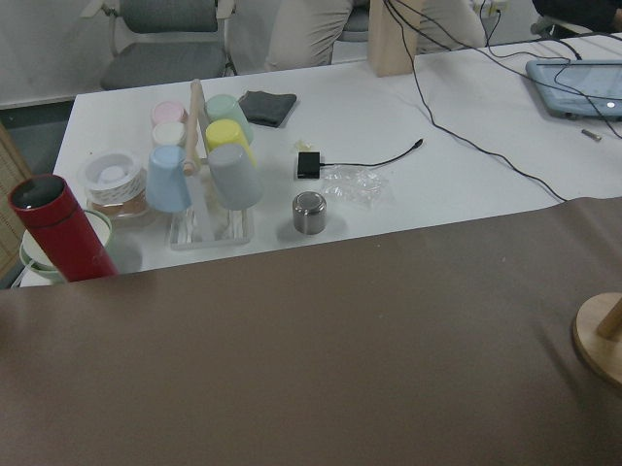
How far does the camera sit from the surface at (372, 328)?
51.8 centimeters
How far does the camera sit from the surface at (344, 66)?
115.7 centimeters
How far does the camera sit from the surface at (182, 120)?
70.3 centimeters
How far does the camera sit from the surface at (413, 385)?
47.1 centimeters
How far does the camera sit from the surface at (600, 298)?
52.5 centimeters
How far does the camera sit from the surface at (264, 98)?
102.4 centimeters
